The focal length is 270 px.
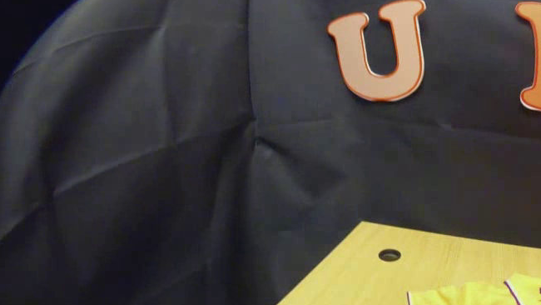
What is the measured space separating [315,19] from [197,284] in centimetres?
88.6

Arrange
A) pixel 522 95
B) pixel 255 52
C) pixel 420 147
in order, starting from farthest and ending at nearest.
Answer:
pixel 255 52 → pixel 420 147 → pixel 522 95

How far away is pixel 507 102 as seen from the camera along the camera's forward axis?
0.400 metres

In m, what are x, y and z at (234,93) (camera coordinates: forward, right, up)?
(0.791, -0.119, 0.201)

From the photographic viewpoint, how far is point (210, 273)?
0.700 meters

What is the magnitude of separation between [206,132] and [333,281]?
0.538 metres

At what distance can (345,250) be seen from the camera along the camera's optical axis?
1.896 feet

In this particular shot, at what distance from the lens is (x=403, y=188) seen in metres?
0.610

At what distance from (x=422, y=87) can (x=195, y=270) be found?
2.599 feet

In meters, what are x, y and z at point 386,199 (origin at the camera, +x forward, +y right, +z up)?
(0.643, 0.305, -0.137)

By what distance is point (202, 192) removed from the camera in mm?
718

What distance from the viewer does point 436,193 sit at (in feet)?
1.824

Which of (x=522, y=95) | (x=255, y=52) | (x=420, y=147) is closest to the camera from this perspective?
(x=522, y=95)

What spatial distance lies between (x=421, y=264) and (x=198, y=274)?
59.9cm

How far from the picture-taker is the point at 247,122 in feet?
2.706

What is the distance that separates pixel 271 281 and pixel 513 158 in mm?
864

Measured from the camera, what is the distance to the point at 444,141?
1.718ft

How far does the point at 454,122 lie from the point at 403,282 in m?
0.425

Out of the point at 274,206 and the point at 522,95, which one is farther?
the point at 274,206

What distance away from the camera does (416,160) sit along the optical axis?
577 millimetres

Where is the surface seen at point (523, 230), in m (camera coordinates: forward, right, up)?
(0.398, 0.602, -0.183)

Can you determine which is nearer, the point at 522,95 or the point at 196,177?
the point at 522,95

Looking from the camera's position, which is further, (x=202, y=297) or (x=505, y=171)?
(x=202, y=297)
